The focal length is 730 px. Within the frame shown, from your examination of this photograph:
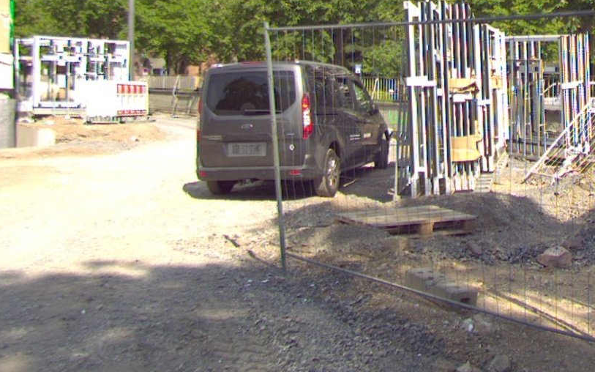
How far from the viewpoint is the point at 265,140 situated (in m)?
9.75

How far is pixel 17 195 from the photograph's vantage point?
10.4m

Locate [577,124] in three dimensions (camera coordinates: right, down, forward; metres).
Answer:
(5.44, -1.11, 13.43)

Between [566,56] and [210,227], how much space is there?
8.19 meters

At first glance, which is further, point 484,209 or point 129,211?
point 129,211

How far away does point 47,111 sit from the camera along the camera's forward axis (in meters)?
24.0

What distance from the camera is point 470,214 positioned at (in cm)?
721

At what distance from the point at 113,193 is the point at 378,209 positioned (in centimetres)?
410

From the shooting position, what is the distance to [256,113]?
9715 millimetres

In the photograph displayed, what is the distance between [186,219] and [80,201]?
1.90 metres

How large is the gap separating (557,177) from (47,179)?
7910 millimetres

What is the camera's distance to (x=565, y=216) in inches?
316

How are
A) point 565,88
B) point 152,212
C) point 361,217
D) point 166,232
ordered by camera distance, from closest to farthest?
1. point 361,217
2. point 166,232
3. point 152,212
4. point 565,88

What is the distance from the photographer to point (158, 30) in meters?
45.8

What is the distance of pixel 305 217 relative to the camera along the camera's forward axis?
25.9ft

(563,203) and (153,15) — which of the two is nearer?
(563,203)

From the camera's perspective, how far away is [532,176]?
11531mm

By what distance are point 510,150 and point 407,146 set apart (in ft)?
20.2

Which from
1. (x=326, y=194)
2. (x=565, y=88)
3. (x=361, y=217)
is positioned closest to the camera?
(x=361, y=217)

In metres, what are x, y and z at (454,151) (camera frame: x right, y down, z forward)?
(1.97, -0.40, 9.03)

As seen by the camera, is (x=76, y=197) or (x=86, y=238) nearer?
(x=86, y=238)

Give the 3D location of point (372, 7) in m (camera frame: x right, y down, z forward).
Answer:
(2.74, -6.24, 26.13)

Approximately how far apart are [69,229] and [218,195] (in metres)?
2.51
